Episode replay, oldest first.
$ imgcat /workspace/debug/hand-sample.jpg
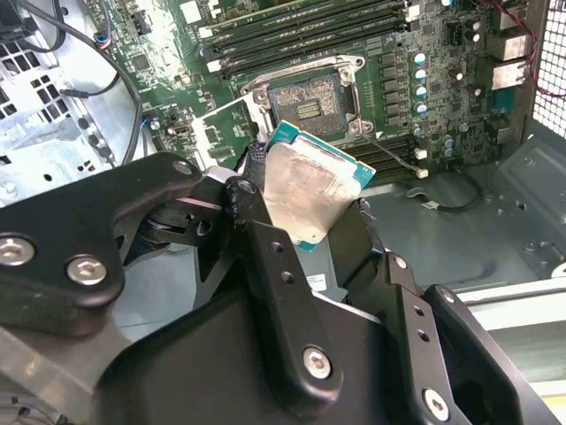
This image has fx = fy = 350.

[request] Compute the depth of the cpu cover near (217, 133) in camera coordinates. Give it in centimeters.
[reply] 31.4
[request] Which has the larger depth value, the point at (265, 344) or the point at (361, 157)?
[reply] point at (361, 157)
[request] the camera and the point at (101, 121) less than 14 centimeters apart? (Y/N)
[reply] N
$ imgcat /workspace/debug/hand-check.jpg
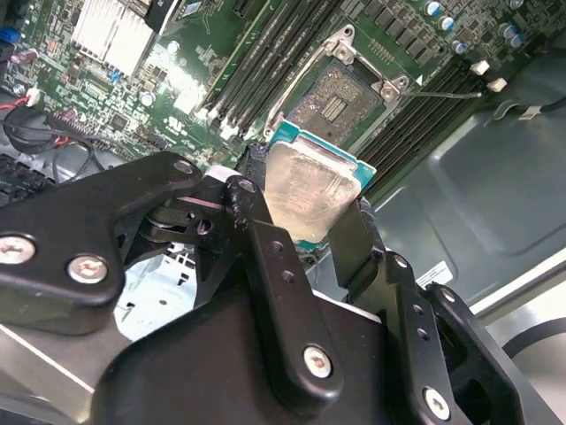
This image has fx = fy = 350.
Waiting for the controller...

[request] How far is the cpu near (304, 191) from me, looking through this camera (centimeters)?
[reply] 14.6
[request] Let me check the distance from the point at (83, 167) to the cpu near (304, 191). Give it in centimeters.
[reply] 23.4
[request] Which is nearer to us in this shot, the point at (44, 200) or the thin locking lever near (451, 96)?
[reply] point at (44, 200)
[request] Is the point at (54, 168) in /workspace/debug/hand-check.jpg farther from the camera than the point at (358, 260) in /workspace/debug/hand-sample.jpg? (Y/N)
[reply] Y
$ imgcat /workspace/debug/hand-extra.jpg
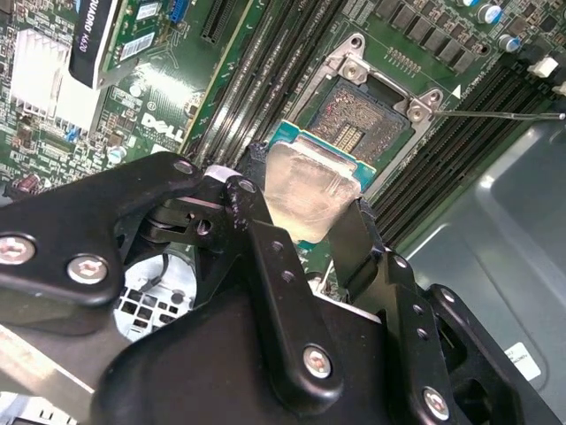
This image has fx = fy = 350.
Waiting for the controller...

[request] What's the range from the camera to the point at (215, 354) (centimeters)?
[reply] 6.1
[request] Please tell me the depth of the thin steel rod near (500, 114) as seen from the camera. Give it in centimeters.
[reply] 20.0
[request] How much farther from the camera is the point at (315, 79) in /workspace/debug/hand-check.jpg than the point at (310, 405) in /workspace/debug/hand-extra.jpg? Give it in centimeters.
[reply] 20.2
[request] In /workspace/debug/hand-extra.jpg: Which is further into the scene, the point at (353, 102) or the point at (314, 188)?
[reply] point at (353, 102)
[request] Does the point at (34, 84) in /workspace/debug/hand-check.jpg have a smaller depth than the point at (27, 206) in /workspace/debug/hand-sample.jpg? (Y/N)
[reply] N
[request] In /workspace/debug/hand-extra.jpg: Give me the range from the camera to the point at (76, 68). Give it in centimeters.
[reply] 12.9
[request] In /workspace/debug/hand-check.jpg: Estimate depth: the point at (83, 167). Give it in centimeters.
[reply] 29.6
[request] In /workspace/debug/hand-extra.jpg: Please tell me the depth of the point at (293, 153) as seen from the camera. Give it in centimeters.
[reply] 13.6
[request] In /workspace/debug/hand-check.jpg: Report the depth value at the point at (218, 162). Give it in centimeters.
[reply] 30.3
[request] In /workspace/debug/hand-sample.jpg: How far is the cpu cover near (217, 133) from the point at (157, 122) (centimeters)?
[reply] 5.3
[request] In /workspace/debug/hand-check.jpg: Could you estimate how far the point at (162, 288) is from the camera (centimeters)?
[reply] 27.5
